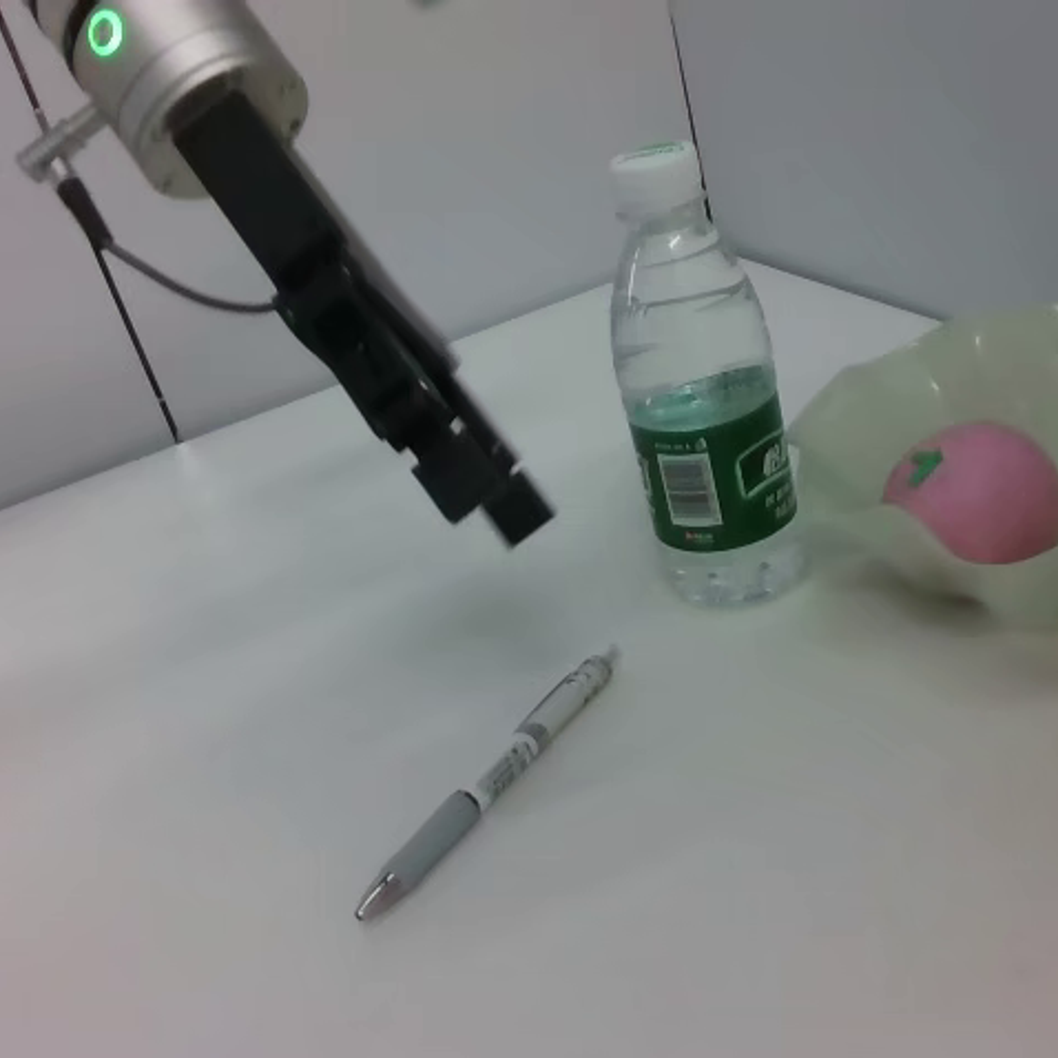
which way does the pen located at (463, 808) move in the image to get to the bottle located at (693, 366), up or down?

up

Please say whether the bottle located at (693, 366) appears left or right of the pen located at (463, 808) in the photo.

right

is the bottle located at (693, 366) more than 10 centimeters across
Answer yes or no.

No

